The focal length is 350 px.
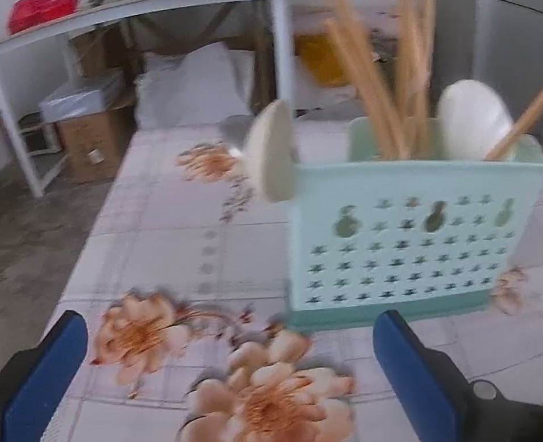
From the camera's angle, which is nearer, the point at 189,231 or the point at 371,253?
the point at 371,253

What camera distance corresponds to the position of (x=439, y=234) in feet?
0.70

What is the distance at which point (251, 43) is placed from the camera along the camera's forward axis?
5.126ft

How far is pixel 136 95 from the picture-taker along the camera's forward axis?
1.30 meters

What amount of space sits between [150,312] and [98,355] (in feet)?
0.19

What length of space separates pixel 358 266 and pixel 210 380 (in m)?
0.13

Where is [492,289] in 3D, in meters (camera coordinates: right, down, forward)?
(0.212, 0.064, 0.282)

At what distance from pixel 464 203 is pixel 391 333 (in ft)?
0.44

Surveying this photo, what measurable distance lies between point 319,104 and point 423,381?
174.2 cm

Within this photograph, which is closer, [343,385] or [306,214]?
[306,214]

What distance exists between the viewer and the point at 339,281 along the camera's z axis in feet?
0.77

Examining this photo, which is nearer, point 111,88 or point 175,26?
point 111,88

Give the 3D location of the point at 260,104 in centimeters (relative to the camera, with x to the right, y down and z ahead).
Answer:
(-4.3, -56.9, 166.1)

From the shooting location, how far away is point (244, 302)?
0.29 m

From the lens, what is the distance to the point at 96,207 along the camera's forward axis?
1.23 meters

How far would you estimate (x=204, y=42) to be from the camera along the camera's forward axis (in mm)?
1656

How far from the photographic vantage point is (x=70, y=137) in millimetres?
1239

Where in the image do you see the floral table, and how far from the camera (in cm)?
(136, 235), 36.0 cm
